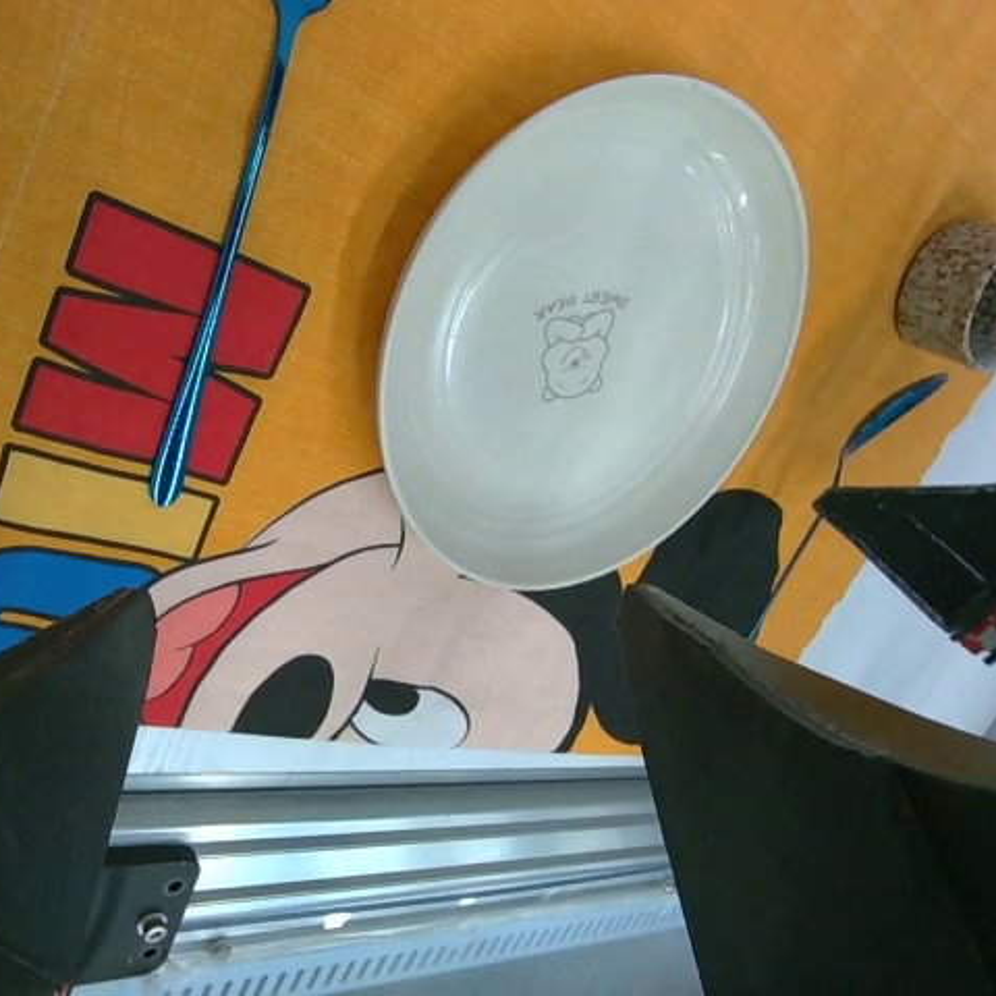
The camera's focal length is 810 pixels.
end effector lateral offset to the placemat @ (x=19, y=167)	left by 98 mm
axial distance tip to the placemat	124 mm
the plate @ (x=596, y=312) offset left or right of the fingertips	right by 84 mm
range to the blue spoon @ (x=198, y=353) from gripper tips	143 mm
the small speckled cup distance (gripper tips)	376 mm
remaining stroke from fingertips to the plate	182 mm
